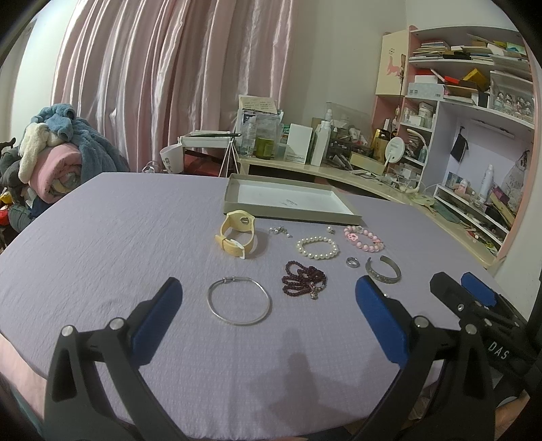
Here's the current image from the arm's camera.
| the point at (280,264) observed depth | 29.4 cm |
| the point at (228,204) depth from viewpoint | 38.3 cm |
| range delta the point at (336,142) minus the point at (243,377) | 101.1 cm |
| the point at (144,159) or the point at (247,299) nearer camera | the point at (247,299) |
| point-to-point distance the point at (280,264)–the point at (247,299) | 8.3 cm |
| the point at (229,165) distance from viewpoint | 84.9 cm |
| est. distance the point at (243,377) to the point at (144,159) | 128.0 cm |
